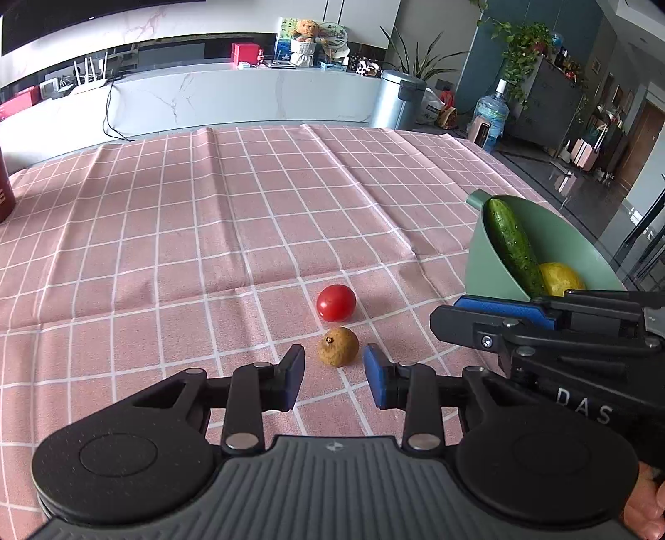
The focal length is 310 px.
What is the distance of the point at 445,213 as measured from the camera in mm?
381

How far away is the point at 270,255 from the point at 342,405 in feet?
0.46

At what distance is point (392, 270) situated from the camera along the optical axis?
0.919 ft

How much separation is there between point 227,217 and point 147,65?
173.5cm

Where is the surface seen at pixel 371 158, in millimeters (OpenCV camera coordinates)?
(57, -184, 451)

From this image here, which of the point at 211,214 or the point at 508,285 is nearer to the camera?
the point at 508,285

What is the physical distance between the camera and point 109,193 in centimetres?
28.9

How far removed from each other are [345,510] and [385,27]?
7.441 feet

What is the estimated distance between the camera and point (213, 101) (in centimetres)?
132.3

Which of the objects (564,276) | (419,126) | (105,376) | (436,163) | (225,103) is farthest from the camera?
(419,126)

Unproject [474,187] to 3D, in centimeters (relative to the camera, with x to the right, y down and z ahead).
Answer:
(23.4, -15.0, 46.6)

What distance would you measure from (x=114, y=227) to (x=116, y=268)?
0.06 metres

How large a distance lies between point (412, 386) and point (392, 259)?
8.41 inches

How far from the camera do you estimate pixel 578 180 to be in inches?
100.15

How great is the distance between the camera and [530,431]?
0.182 ft

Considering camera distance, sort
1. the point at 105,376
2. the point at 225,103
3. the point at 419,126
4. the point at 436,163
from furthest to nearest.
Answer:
the point at 419,126, the point at 225,103, the point at 436,163, the point at 105,376

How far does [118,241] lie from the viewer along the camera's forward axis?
243 millimetres

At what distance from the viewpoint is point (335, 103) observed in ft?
5.34

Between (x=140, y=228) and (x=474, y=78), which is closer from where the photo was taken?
(x=140, y=228)

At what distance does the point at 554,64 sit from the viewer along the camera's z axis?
191.1 centimetres

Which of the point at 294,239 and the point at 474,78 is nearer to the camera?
the point at 294,239

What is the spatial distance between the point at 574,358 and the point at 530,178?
243.7cm

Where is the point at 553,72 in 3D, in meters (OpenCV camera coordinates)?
(2.032, -1.902, 1.843)
